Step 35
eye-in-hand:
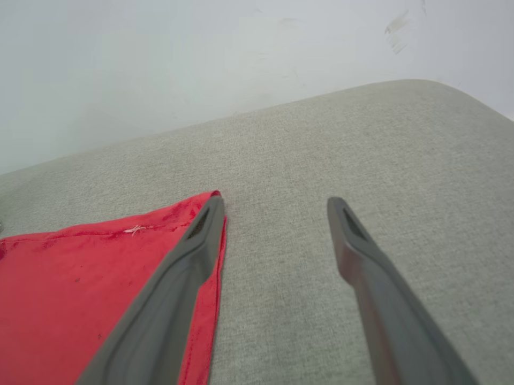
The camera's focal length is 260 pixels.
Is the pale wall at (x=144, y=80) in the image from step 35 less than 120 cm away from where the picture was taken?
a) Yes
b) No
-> a
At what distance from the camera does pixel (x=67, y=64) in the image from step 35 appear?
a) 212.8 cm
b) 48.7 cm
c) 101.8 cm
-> b
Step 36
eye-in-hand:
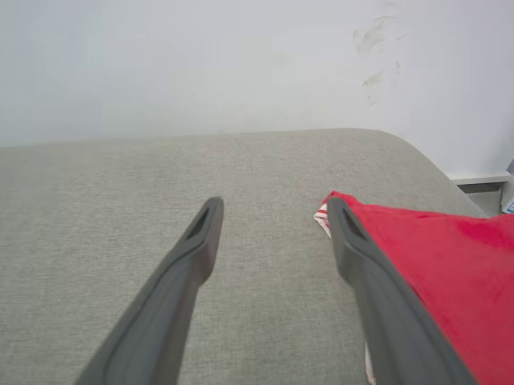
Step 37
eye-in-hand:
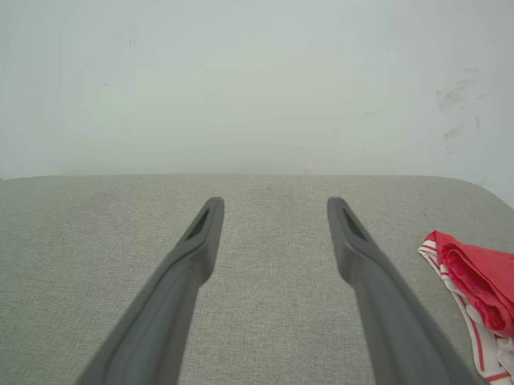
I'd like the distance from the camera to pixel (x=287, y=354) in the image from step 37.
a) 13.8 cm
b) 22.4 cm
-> b
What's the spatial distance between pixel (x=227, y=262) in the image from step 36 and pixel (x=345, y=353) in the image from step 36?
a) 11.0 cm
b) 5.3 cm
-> a
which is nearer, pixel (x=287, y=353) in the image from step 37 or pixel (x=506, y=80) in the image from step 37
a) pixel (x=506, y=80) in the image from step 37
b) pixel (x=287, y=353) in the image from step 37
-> b
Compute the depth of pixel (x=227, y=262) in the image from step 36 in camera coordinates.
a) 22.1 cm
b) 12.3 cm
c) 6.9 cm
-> a
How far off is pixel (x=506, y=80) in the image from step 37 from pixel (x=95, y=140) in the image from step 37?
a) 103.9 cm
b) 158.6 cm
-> a
